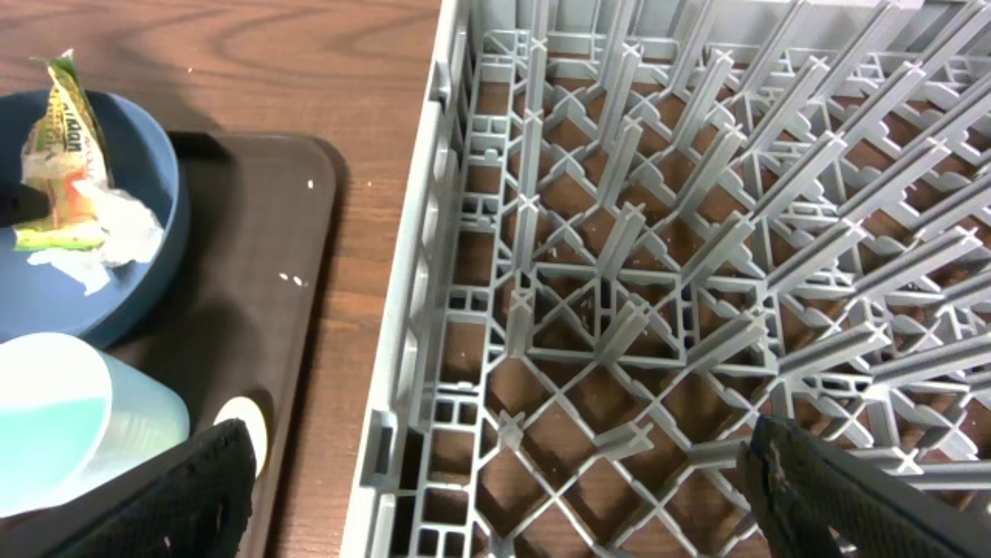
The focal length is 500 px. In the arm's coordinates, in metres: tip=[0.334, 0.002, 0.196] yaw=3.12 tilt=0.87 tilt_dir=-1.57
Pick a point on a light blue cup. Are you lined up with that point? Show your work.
Light blue cup: at (59, 397)
Spot straight below the gripper: (498, 495)
Offset right in the image ≈ -0.229 m
Offset up in the image ≈ 0.043 m
Image right, in the arm's axes = (cos(yaw), sin(yaw)) = (cos(3.12), sin(3.12)) = (-1.000, 0.022)
Image up, in the arm's axes = (-sin(yaw), cos(yaw)) = (-0.022, -1.000)
Move = offset right × image right + offset up × image up = -0.229 × (-1.000, 0.022) + 0.043 × (-0.022, -1.000) = (0.228, -0.048) m
New position = tip + move = (0.334, 0.002) + (0.228, -0.048) = (0.562, -0.046) m
Distance to move = √(0.228² + (-0.048)²) = 0.233 m
Lined up (within 0.02 m)? 0.233 ≥ 0.02, so no
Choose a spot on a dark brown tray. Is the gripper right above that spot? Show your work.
Dark brown tray: at (219, 341)
Spot straight below the gripper: (498, 495)
Offset right in the image ≈ -0.177 m
Offset up in the image ≈ 0.087 m
Image right, in the arm's axes = (cos(yaw), sin(yaw)) = (cos(3.12), sin(3.12)) = (-1.000, 0.022)
Image up, in the arm's axes = (-sin(yaw), cos(yaw)) = (-0.022, -1.000)
Move = offset right × image right + offset up × image up = -0.177 × (-1.000, 0.022) + 0.087 × (-0.022, -1.000) = (0.175, -0.091) m
New position = tip + move = (0.334, 0.002) + (0.175, -0.091) = (0.509, -0.089) m
Distance to move = √(0.175² + (-0.091)²) = 0.197 m
Lined up (within 0.02 m)? 0.197 ≥ 0.02, so no
